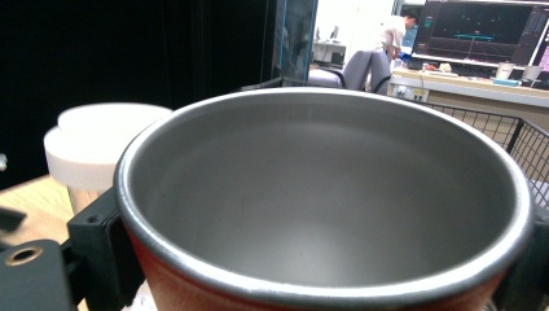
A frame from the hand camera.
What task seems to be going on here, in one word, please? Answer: Grasping
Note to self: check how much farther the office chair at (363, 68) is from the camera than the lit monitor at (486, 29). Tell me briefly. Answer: Close to 1.84 metres.
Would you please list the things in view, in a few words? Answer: Metal cup, white-lidded container, chairs, monitor, desk, person, wire basket
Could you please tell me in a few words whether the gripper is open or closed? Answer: Open, around a cup
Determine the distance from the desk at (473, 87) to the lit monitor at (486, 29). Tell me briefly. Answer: Straight line: 0.51 metres.
